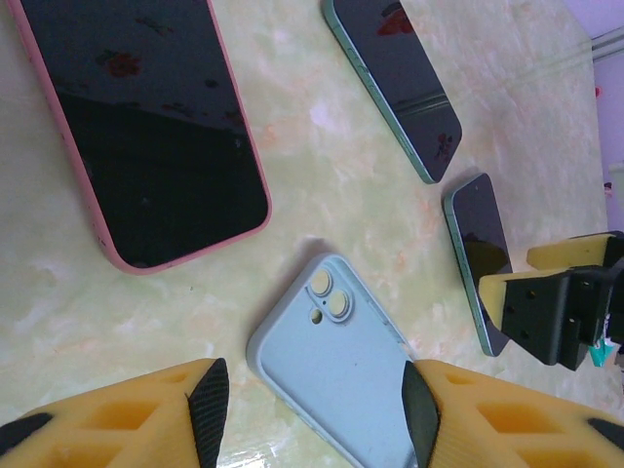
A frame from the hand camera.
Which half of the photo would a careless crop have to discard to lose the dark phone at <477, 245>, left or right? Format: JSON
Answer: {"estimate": "right"}
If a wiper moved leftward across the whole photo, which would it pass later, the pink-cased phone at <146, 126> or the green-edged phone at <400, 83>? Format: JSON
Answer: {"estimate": "the pink-cased phone"}
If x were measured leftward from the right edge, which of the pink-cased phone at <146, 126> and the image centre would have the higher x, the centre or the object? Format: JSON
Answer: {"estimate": "the object"}
